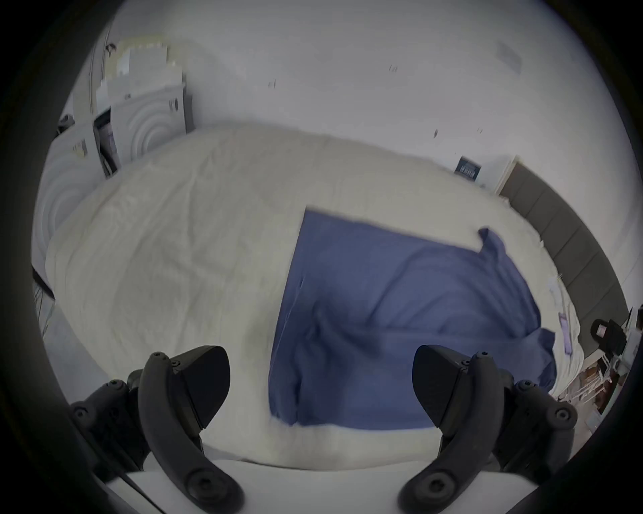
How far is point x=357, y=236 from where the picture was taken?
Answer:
roughly 34.4 cm
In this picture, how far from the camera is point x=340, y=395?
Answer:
roughly 17.7 cm
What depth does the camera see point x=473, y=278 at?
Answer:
roughly 32.1 cm
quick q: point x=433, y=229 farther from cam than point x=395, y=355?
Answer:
yes
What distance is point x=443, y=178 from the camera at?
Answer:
roughly 71.7 cm
